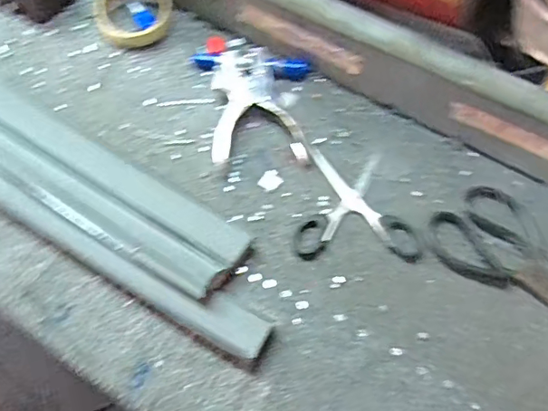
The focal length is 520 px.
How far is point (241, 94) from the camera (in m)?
0.580
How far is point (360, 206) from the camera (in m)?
0.537
